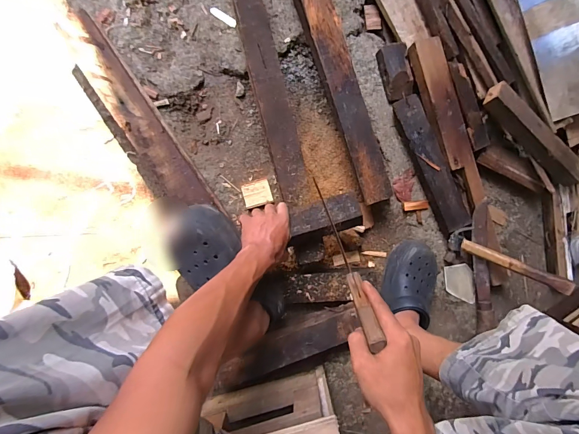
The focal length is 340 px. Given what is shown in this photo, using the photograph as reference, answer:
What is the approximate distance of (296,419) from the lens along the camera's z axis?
570 mm

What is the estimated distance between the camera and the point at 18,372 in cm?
27.2

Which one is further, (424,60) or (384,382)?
(424,60)

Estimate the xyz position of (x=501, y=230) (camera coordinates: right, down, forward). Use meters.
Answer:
(0.515, 0.033, 0.760)

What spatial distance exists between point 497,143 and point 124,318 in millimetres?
793

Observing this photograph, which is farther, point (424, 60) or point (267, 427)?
point (424, 60)

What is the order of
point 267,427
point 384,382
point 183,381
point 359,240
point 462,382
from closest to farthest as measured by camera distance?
point 183,381
point 384,382
point 462,382
point 267,427
point 359,240

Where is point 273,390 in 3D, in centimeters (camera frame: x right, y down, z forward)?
(-3.1, 36.7, 72.3)

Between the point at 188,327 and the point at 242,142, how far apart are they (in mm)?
513

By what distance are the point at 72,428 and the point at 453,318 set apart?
29.21 inches

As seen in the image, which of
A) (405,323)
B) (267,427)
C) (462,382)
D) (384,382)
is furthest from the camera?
(405,323)

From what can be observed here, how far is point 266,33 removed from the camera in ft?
2.164

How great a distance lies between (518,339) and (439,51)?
594 millimetres

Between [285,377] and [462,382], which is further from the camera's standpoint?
[285,377]

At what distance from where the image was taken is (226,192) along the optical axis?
30.41 inches

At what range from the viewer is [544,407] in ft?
1.198

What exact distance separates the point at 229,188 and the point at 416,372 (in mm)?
554

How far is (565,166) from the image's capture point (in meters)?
0.655

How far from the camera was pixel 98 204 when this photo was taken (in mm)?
758

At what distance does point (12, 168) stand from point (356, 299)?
77.0cm

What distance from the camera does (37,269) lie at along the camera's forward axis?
74.4 centimetres

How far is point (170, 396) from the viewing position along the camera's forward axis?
0.974 feet

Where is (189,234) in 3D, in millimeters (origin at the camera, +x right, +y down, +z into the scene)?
(-144, 25, 518)
